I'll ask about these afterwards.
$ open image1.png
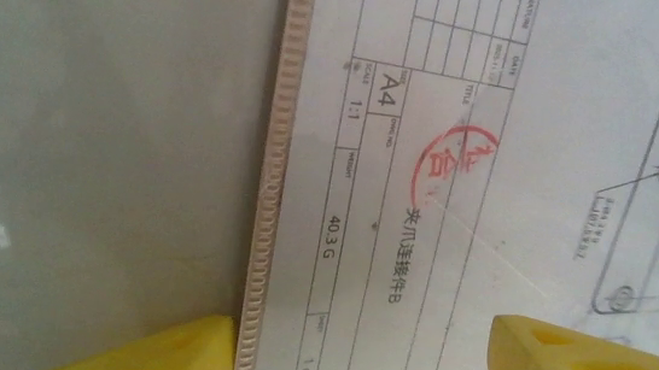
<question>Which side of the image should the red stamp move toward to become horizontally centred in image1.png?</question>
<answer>left</answer>
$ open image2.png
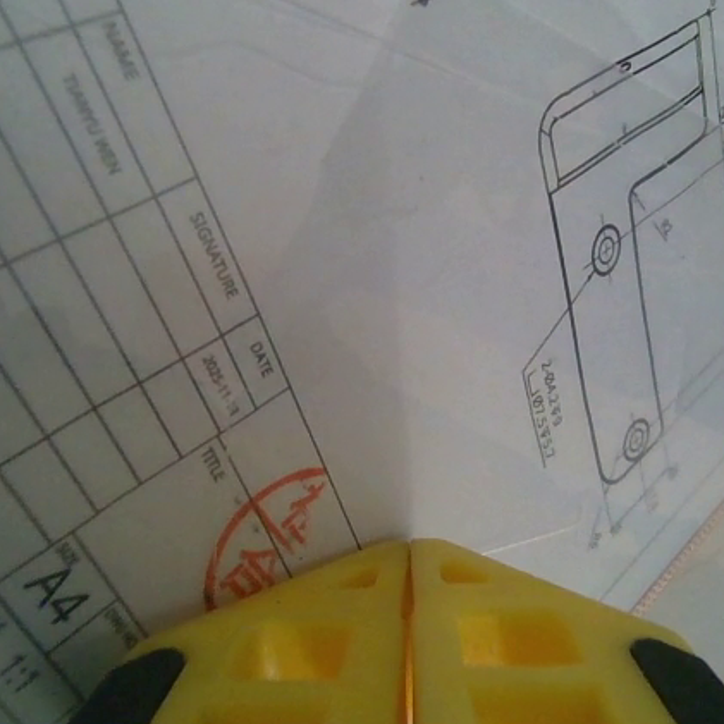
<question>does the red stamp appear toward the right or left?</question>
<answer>left</answer>
